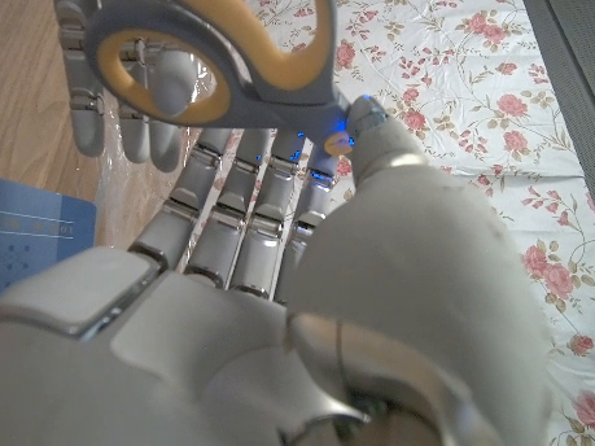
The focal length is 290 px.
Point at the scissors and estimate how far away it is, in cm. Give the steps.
Location: (288, 97)
Edges: (92, 67), (332, 67)
Apparent size = 332 − 92 = 240 px
Real size ≈ 7.9 cm
Distance from the camera = focal length × real size ÷ apparent size = 290 × 7.9 ÷ 240 = 9.5 cm
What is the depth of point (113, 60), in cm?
9.4
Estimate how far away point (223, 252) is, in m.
0.112
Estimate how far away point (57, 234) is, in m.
0.254
